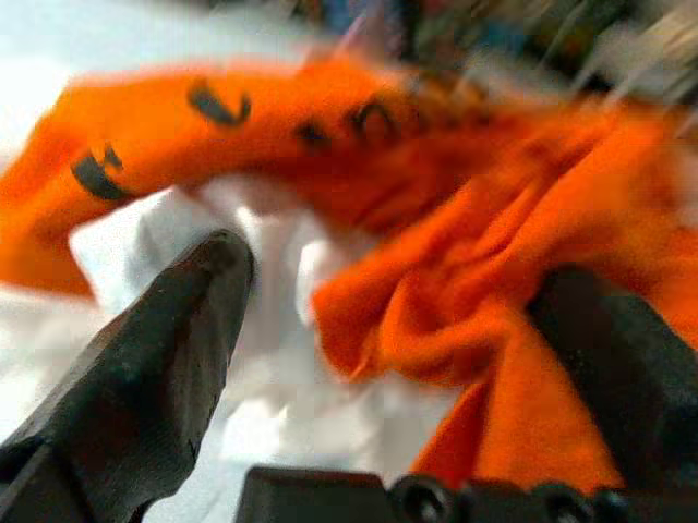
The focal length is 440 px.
1. Which is the far one, the spot at (192,429) or the spot at (469,220)?
The spot at (469,220)
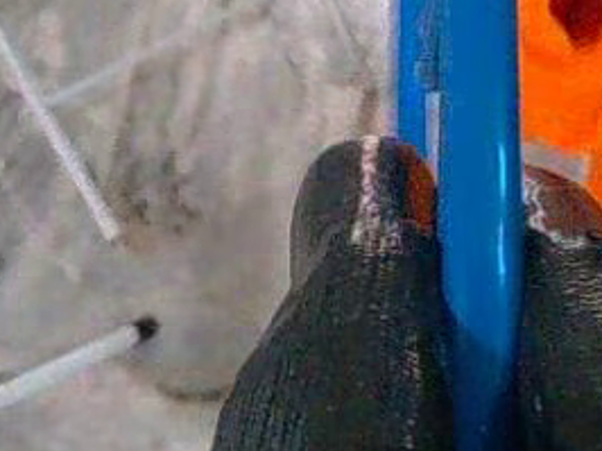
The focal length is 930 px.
2. Which is the far one, the spot at (535,345) or the spot at (87,248)?
The spot at (87,248)
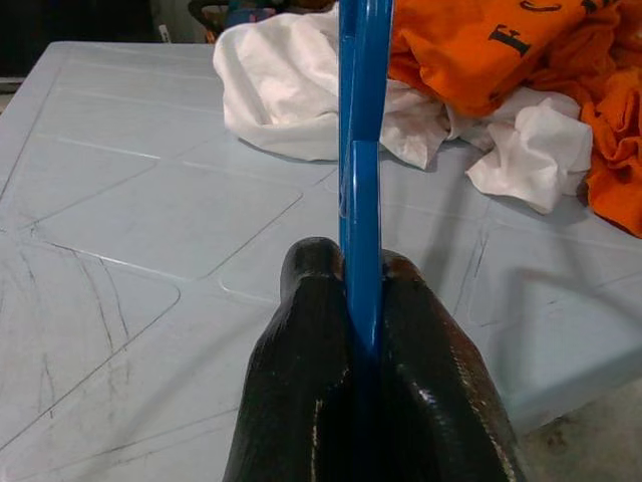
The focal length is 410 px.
3. Which is the far one, the spot at (607,206) or the spot at (503,292)?
The spot at (607,206)
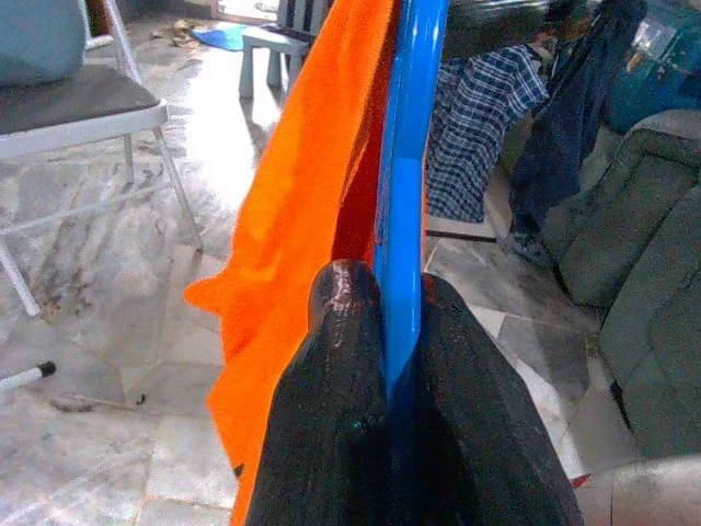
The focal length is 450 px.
4. Which is the far one, the spot at (571,350) or the spot at (526,422)?
The spot at (571,350)
